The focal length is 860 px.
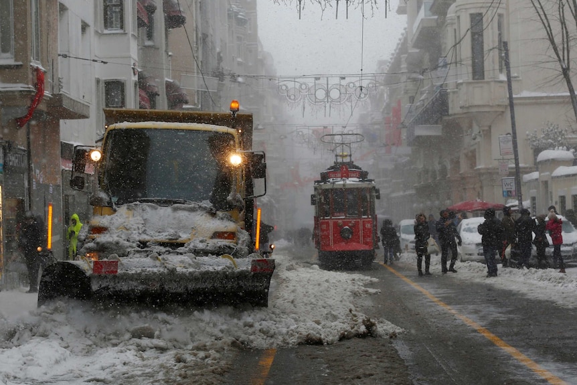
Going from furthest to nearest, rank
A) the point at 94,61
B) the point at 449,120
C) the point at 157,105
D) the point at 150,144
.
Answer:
the point at 449,120
the point at 157,105
the point at 94,61
the point at 150,144

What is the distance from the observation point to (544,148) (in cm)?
4231

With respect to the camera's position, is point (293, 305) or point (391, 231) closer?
point (293, 305)

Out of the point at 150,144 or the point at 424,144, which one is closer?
the point at 150,144

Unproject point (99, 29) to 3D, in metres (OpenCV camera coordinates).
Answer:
(-6.85, -5.89, 31.08)

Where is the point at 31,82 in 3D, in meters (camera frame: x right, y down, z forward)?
(-5.79, -2.47, 19.33)

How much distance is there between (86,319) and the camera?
9.16 meters

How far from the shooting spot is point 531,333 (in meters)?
10.4

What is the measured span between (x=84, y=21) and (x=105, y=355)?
859 inches

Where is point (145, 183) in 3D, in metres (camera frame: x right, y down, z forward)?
(-1.81, -0.12, 10.89)

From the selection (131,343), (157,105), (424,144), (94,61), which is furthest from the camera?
(424,144)

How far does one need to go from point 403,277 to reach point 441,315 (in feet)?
32.2

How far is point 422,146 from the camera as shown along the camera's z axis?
208ft

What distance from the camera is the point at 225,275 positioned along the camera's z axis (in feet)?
31.3

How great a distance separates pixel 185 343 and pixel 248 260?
4.19ft

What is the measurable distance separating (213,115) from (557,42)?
3459cm

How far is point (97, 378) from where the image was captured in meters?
7.27

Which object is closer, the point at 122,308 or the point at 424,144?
the point at 122,308

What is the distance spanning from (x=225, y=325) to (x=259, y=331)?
40 cm

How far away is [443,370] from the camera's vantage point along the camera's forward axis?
7.89m

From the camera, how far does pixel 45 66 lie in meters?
20.4

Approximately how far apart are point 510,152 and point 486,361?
2636cm

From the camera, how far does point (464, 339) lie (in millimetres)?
9945
